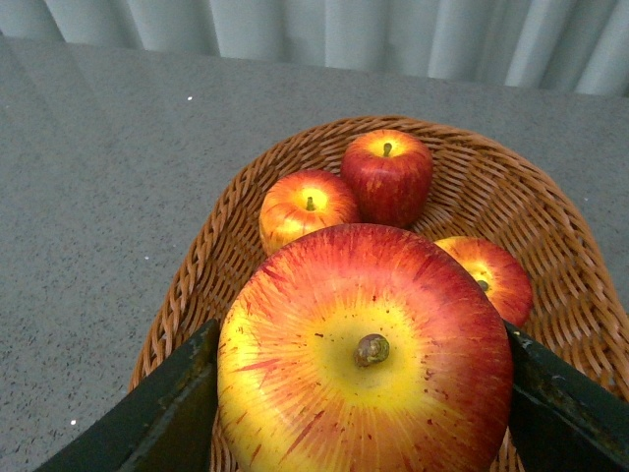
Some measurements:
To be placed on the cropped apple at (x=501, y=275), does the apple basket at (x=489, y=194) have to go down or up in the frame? Down.
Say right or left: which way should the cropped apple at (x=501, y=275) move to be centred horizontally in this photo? Left.
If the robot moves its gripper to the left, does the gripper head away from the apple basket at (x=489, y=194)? Yes.
